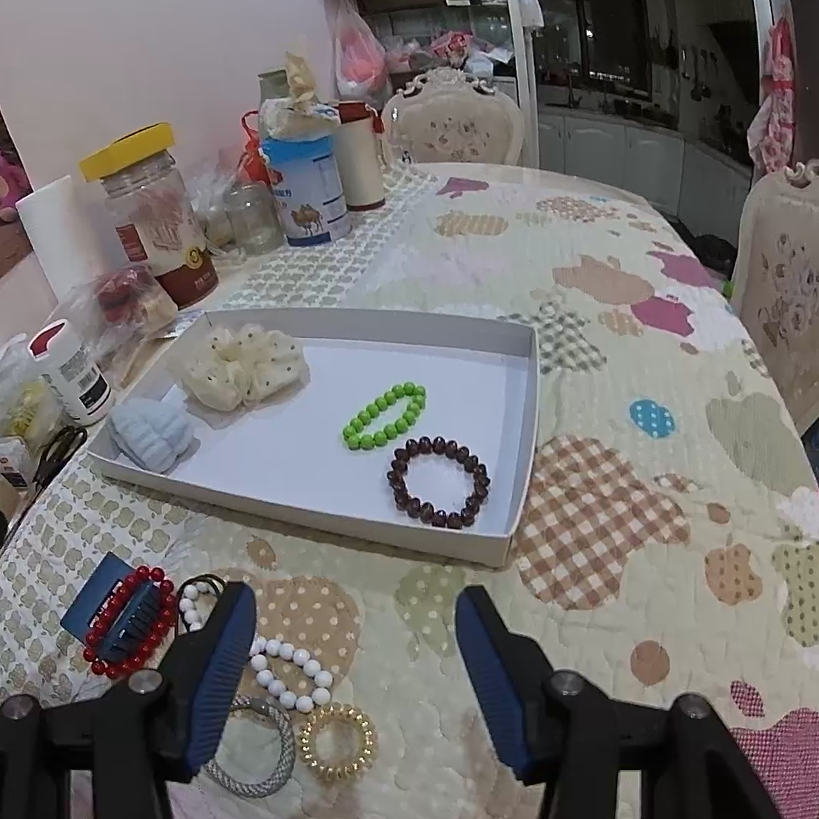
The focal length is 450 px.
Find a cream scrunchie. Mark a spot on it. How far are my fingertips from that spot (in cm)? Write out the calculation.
Where the fingertips would meet: pixel (353, 602), depth ~ 12.9 cm
Cream scrunchie: pixel (243, 368), depth ~ 36.4 cm
Ahead = object depth - fingertip depth = 36.4 - 12.9 = 23.5 cm
Right of the fingertips ~ -9.1 cm
Down from the fingertips ~ -12.8 cm
Straight-line distance = sqrt(ahead**2 + right**2 + down**2) = sqrt(23.5**2 + (-9.1)**2 + (-12.8)**2) = 28.3 cm
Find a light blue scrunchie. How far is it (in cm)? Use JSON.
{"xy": [150, 438], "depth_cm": 32.6}
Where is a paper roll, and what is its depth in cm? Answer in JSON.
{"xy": [58, 223], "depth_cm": 39.9}
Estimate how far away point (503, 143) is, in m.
1.151
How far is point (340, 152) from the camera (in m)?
0.569
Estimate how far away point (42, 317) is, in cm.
47.3
